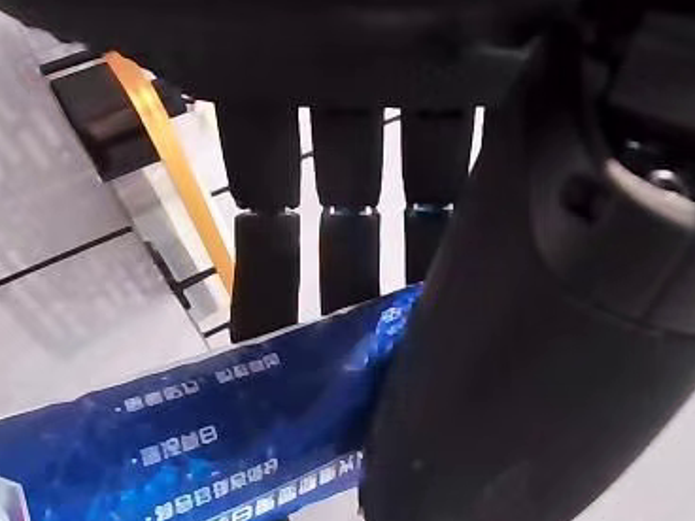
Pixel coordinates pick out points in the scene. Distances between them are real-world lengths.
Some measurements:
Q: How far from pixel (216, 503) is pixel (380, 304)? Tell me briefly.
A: Roughly 2 in in a straight line.
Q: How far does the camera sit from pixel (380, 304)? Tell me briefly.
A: Estimated at 5 in.
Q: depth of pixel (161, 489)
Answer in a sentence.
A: I'd estimate 4 in.
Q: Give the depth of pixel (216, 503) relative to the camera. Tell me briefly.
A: 4 in or so.
